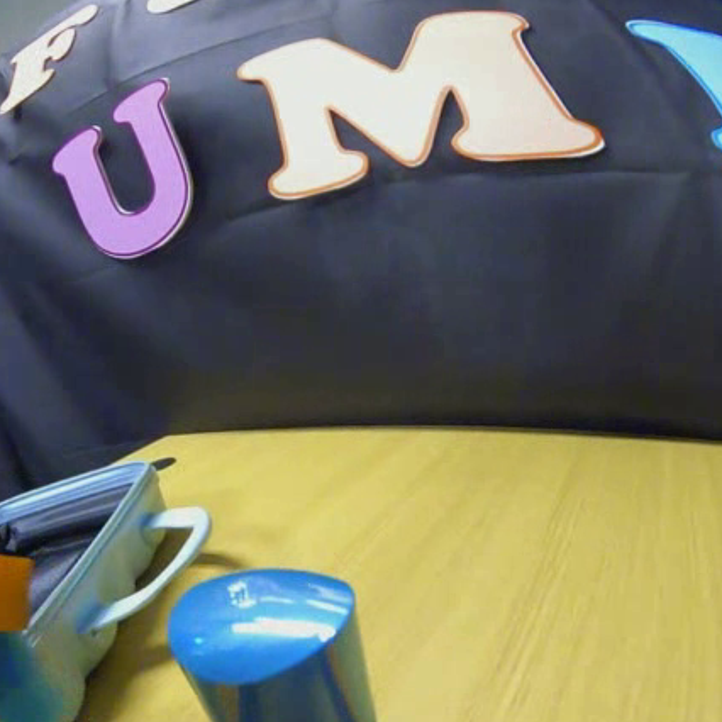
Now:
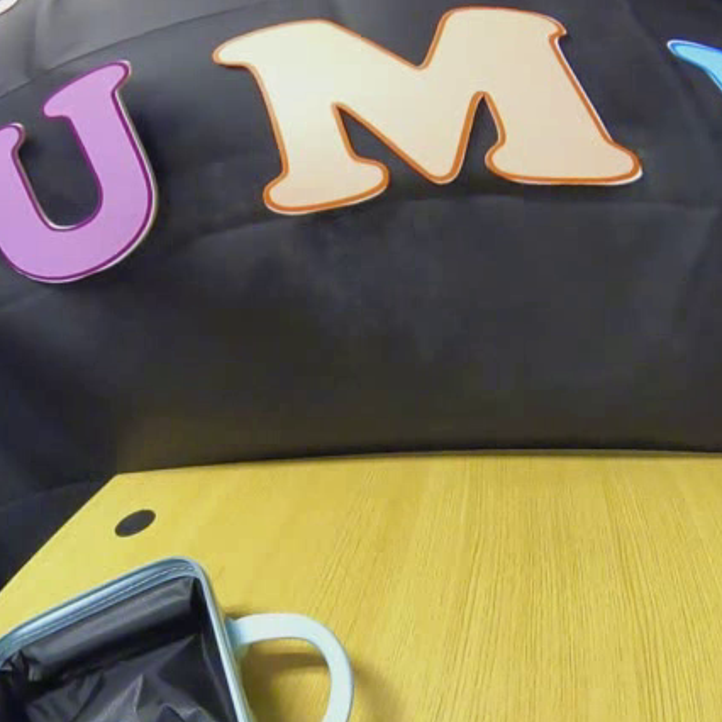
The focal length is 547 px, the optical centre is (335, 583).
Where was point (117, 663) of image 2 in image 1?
[69, 547]
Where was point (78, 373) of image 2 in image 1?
[137, 337]
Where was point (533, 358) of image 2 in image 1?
[511, 326]
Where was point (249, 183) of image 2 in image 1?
[262, 175]
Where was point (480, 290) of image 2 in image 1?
[457, 261]
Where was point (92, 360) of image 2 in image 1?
[147, 326]
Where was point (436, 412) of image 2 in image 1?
[424, 380]
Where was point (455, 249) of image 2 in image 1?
[430, 224]
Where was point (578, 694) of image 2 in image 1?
[426, 611]
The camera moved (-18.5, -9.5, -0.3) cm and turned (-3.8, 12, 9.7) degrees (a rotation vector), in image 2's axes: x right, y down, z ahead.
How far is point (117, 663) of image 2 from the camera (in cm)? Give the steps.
Match in image 1: (69, 547)
Lens distortion: too large to triangulate
Depth ≈ 43.6 cm
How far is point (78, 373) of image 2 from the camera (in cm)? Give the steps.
Match in image 1: (137, 337)
Lens distortion: too large to triangulate
Depth ≈ 63.1 cm
